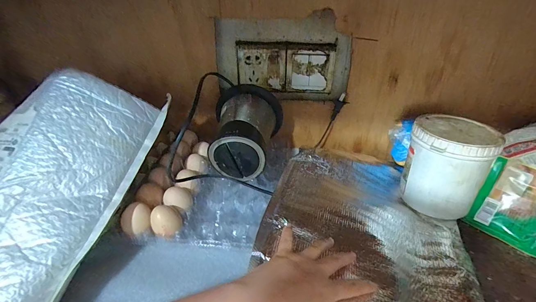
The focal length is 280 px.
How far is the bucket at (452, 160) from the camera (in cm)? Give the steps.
Endpoints: (463, 117), (430, 217)
Physical size: about 16.6 cm
Size in the image = sqrt((463 - 430)^2 + (217 - 117)^2) = 105 px
Depth = focal length * physical size / size in the image = 280 * 16.6 / 105 = 44.3 cm
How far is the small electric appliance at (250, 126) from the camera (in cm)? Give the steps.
Endpoints: (260, 86), (224, 175)
Physical size: about 15.2 cm
Size in the image = sqrt((260 - 224)^2 + (175 - 86)^2) = 96 px
Depth = focal length * physical size / size in the image = 280 * 15.2 / 96 = 44.3 cm
